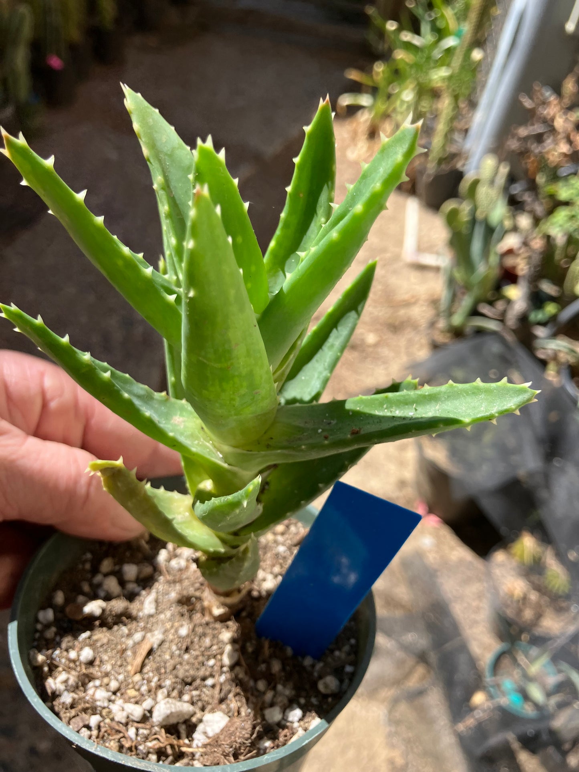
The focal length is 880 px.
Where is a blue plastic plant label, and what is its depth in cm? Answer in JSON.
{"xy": [334, 569], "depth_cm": 25.2}
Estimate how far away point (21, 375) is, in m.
0.280
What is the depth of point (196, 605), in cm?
29.0
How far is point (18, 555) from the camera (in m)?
0.292
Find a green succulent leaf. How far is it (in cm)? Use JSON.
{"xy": [377, 421], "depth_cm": 21.3}
